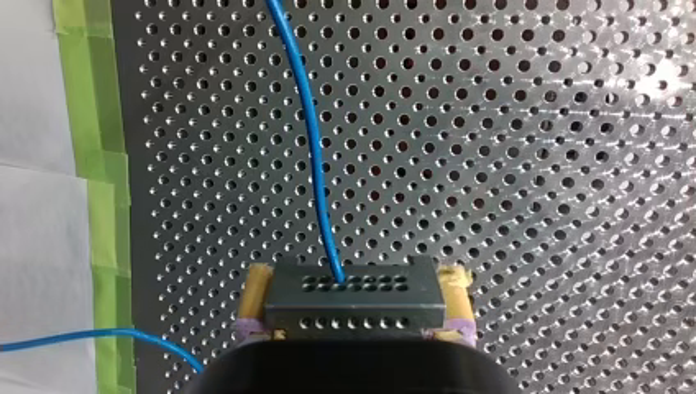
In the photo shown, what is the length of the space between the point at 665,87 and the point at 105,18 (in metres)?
0.415

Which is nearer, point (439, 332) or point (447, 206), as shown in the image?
point (439, 332)

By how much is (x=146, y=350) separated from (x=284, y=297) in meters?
0.411

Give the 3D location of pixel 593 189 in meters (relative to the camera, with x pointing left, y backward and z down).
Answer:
(-0.175, -0.357, -0.015)

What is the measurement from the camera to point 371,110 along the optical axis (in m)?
0.372

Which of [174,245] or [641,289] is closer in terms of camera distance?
[641,289]

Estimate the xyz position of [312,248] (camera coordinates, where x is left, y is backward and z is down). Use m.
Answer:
(0.031, -0.416, 0.032)

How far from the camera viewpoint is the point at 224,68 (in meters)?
0.384

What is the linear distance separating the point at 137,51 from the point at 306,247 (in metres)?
0.206

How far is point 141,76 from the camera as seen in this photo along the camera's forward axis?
15.72 inches

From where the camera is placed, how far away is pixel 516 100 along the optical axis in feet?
1.156

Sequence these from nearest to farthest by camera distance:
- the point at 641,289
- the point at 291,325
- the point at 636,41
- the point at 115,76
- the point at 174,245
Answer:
the point at 291,325
the point at 636,41
the point at 641,289
the point at 115,76
the point at 174,245

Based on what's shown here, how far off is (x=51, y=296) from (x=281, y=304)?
463 millimetres

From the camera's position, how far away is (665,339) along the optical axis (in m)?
0.376

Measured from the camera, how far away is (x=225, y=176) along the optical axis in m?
0.409

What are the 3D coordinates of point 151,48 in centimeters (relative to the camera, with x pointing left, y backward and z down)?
(15.6, -39.2, -12.8)

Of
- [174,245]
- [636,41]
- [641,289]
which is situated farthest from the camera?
[174,245]

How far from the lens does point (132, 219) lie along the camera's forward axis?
1.433 feet

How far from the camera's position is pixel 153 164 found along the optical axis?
1.380ft

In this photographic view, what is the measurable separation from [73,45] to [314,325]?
394 mm

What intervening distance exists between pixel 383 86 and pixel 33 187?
33.2 cm

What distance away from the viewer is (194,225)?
427 mm

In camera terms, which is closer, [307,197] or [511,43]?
[511,43]
